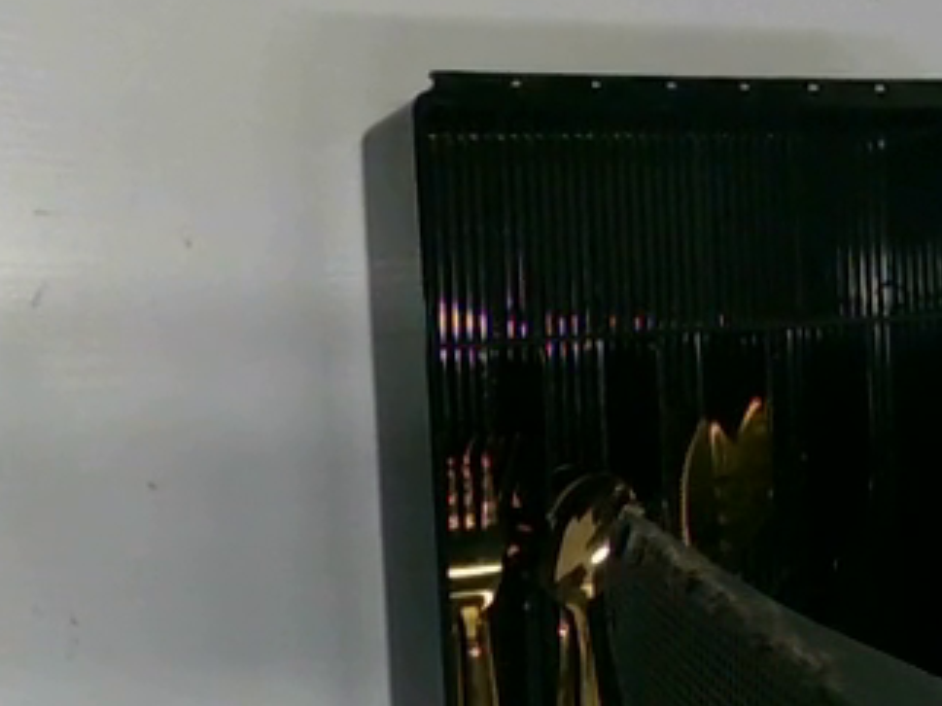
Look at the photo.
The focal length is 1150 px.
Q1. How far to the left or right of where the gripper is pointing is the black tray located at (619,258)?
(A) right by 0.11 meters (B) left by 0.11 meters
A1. A

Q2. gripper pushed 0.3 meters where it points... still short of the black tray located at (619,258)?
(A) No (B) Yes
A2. A

